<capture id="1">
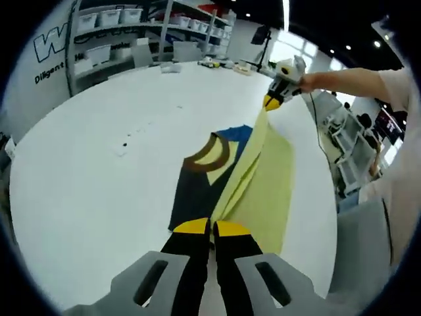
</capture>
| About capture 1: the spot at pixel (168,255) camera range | 6 centimeters |
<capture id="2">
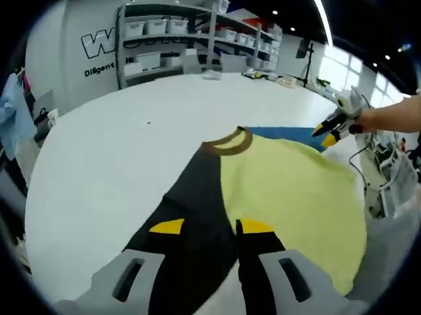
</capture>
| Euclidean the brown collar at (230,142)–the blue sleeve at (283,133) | 18 centimeters |
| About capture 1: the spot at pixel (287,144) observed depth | 42 centimeters |
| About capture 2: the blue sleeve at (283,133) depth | 37 centimeters |
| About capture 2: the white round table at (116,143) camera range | 29 centimeters |
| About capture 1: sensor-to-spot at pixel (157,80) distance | 59 centimeters |
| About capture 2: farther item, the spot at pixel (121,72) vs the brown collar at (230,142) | the spot at pixel (121,72) |
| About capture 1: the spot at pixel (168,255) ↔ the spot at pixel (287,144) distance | 46 centimeters |
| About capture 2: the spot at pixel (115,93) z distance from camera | 64 centimeters |
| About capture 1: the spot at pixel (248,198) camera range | 25 centimeters |
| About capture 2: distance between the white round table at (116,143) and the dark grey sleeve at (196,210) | 26 centimeters |
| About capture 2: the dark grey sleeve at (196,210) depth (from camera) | 19 centimeters |
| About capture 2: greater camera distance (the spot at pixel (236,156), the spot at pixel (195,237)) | the spot at pixel (236,156) |
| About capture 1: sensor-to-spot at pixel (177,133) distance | 34 centimeters |
